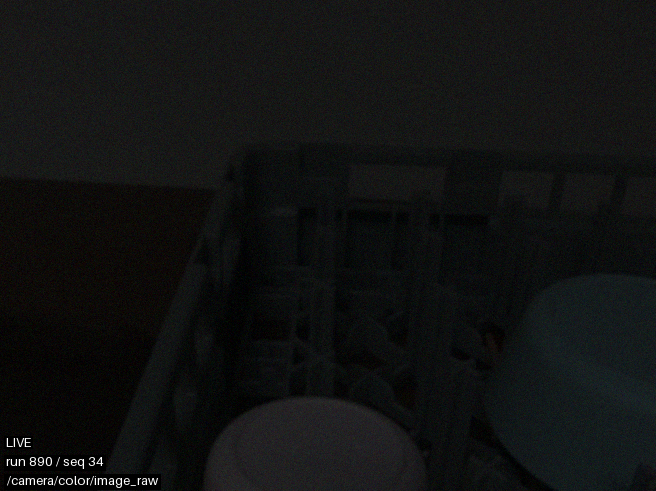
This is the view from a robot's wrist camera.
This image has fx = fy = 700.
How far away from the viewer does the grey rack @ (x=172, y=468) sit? About 238mm from the camera.
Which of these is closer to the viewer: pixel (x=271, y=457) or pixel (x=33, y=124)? Pixel (x=271, y=457), by the look of it.
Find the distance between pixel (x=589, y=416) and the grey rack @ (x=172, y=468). 150mm or so.
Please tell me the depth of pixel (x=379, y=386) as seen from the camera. Somewhere near 357mm.
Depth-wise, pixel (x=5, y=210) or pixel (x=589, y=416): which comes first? Should be pixel (x=589, y=416).
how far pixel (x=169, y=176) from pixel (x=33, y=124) 124mm
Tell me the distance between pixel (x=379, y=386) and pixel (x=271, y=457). approx 193mm
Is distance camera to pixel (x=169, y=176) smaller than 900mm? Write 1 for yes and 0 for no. 1
